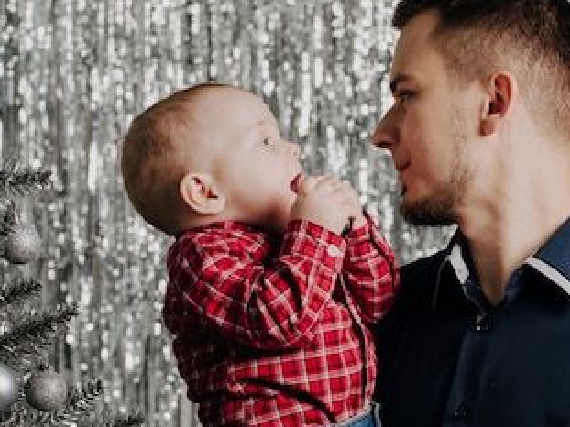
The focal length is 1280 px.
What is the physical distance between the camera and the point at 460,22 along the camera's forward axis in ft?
5.26

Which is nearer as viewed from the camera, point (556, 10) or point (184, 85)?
point (556, 10)

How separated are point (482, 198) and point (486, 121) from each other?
0.10m

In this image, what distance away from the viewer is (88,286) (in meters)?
2.73

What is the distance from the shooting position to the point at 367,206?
2.84 metres

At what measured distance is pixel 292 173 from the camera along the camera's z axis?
1.60 meters

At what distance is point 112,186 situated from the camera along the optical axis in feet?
9.00

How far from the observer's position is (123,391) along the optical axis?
2.70 meters

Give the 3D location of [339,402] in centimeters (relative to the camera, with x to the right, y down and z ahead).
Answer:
(6, 22, 146)

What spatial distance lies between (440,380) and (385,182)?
54.9 inches

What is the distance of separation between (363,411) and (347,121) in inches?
55.6

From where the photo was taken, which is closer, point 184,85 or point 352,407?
point 352,407

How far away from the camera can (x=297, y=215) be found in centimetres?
148

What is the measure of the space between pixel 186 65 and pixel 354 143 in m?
0.41

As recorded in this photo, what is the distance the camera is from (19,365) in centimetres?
161

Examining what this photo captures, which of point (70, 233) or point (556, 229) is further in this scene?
point (70, 233)

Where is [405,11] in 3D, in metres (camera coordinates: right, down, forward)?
(0.16, -0.27, 1.70)

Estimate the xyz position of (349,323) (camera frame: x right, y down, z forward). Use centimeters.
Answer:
(8, 13, 151)

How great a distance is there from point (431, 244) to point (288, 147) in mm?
1256

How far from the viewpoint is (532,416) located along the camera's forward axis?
4.53 feet

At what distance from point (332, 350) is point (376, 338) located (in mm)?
177
